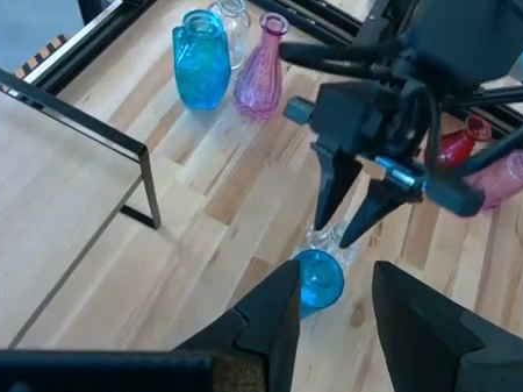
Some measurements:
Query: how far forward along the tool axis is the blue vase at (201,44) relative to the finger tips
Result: 39 centimeters.
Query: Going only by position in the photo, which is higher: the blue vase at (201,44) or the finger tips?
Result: In the photo, the blue vase at (201,44) appears higher than the finger tips.
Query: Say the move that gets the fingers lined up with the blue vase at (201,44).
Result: 14 centimeters left and 9 centimeters up should do it.
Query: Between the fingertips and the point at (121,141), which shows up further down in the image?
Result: In the image, the fingertips appear further down.
